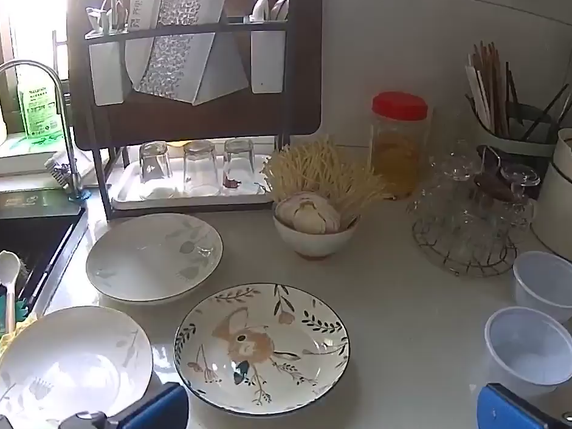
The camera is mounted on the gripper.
The way the plain white plate near (74, 366) must go, vertically in the frame, to land at the red-lidded jar is up.
Left/right direction to push the plain white plate near (74, 366) to the dish rack near (193, 29): right.
In the image, the red-lidded jar is, relative to the dish rack near (193, 29), on the right.
Horizontal move in the image needed to bring the plain white plate near (74, 366) to the patterned plate near (262, 347): right.
In the image, the dish rack near (193, 29) is, relative to the small bowl near (315, 234), on the left.
the depth move for the red-lidded jar to reach the patterned plate near (262, 347), relative to the camera, is closer
toward the red-lidded jar, the camera-relative depth direction for the plain white plate near (74, 366): farther
The vertical direction in the picture that takes the patterned plate near (262, 347) to the red-lidded jar is up.
